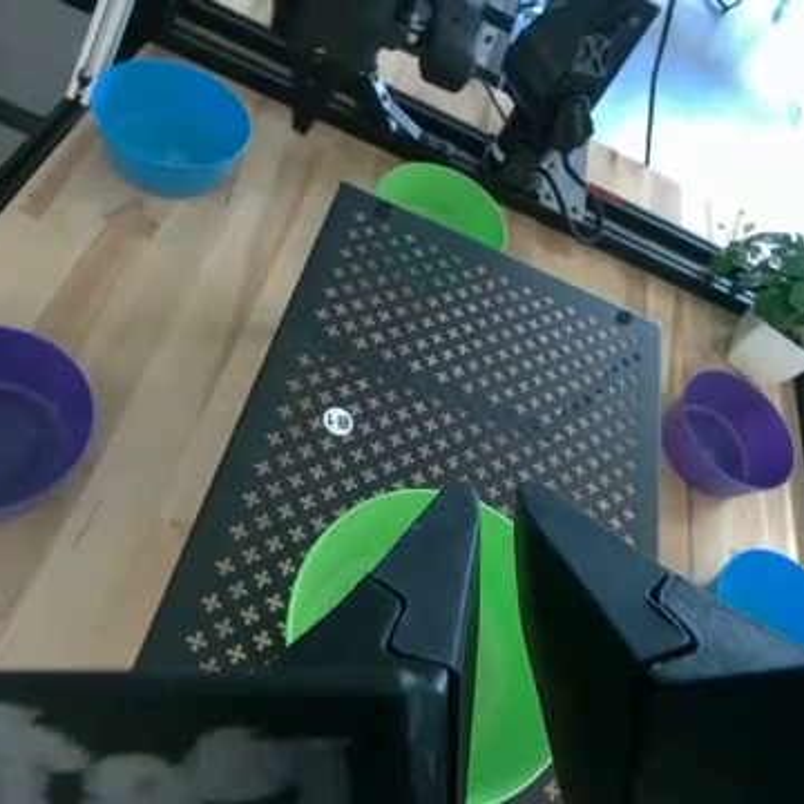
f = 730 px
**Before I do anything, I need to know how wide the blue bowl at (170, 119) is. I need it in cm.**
11.5cm

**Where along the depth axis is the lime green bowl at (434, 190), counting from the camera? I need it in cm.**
66.3cm

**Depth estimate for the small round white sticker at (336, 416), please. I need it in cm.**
35.7cm

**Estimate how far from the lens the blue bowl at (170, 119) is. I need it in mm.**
606mm

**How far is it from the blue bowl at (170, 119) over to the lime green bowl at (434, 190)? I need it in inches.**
9.1in

